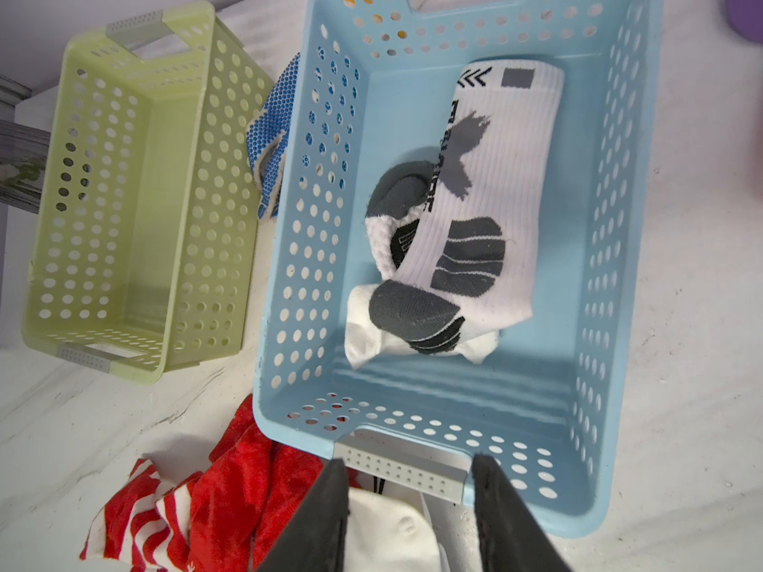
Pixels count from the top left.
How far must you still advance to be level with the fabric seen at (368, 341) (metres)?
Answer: 0.149 metres
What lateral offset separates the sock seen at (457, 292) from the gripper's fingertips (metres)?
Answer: right 0.028 metres
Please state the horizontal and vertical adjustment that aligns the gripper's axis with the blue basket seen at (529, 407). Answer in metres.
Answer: right 0.088 metres and down 0.094 metres
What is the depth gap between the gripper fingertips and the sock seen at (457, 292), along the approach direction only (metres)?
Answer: 0.113 metres
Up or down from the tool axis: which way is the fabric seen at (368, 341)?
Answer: down
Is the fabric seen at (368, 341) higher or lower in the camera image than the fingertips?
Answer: higher
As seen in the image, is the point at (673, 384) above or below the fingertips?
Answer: above
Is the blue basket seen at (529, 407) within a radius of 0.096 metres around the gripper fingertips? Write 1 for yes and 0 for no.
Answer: 0
